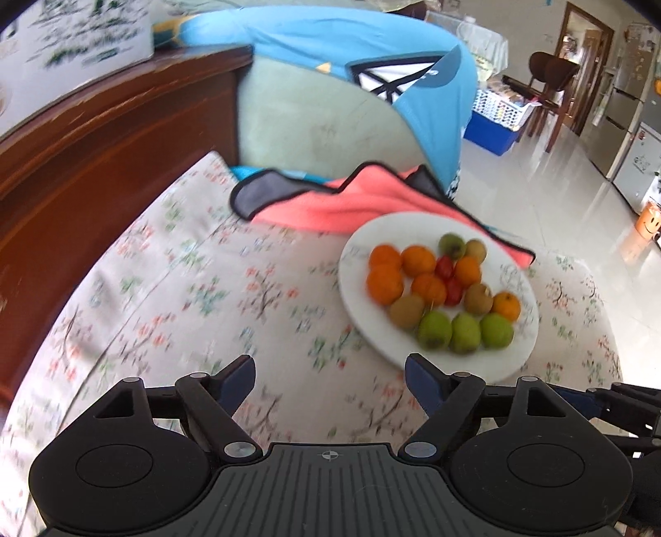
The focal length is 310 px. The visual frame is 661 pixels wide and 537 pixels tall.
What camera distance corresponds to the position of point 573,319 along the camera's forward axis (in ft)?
0.938

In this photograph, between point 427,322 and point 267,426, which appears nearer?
point 267,426

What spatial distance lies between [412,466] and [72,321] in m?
0.263

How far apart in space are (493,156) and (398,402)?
5.611 feet

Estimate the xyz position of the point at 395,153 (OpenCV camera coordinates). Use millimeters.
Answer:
(83, -170, 365)

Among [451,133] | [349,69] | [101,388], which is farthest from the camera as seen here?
[451,133]

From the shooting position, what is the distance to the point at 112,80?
0.176m

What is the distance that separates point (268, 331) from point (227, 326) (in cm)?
3.4

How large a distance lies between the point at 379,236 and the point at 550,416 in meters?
0.257

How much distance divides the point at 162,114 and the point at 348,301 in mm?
265

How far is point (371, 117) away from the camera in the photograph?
1.122 ft

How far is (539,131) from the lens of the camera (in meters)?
2.063

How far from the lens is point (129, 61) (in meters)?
0.213

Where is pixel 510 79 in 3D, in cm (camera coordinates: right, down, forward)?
(141.7, -162.8, 172.1)

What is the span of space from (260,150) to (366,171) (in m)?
0.183

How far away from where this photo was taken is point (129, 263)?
0.241 meters

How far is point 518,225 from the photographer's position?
1010 millimetres

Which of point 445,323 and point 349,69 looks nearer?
point 445,323

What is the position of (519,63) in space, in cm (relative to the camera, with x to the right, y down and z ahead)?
(249.7, -295.0, 271.2)

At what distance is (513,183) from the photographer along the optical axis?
4.146ft

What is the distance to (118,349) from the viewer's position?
0.209 metres

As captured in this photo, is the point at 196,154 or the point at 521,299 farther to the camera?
the point at 196,154

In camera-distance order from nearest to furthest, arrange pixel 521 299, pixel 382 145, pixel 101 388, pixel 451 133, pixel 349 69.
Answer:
pixel 101 388 → pixel 521 299 → pixel 349 69 → pixel 451 133 → pixel 382 145
